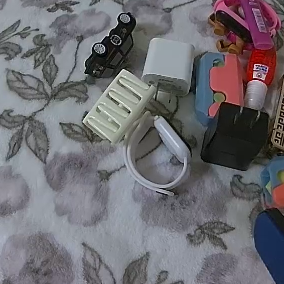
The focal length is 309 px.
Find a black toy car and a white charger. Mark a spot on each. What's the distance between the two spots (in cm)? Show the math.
Black toy car: pixel (111, 47), depth ≈ 26.9 cm
White charger: pixel (167, 66), depth ≈ 25.8 cm
Offset in the image plane ≈ 5.2 cm
Depth offset = 26.9 - 25.8 = 1.1 cm
Total distance = sqrt(offset in the image plane^2 + depth offset^2) = sqrt(5.2^2 + 1.1^2) = 5.3 cm
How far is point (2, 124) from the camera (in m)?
0.27
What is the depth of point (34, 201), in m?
0.24
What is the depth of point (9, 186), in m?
0.24
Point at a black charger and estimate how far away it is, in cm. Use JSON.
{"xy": [234, 139], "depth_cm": 20.4}
